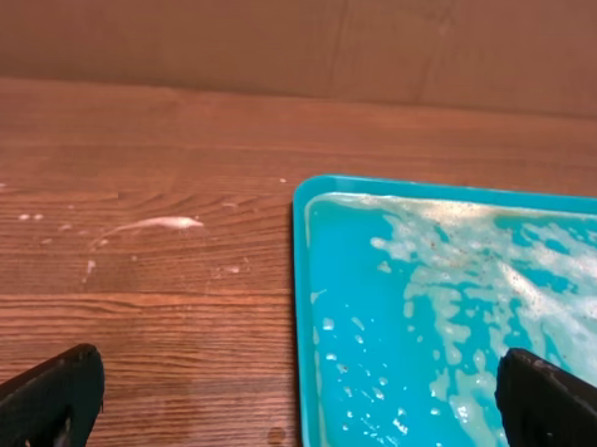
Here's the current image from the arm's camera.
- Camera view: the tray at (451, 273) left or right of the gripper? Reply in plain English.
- In this image, the tray sits on the gripper's right.
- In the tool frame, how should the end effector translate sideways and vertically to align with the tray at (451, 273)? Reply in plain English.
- The sideways and vertical offset from the gripper's axis to the tray at (451, 273) is 5.1 inches right and 4.7 inches down.
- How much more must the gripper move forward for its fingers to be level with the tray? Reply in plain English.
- The fingertips would come level with the tray after a forward move of 8.7 inches.
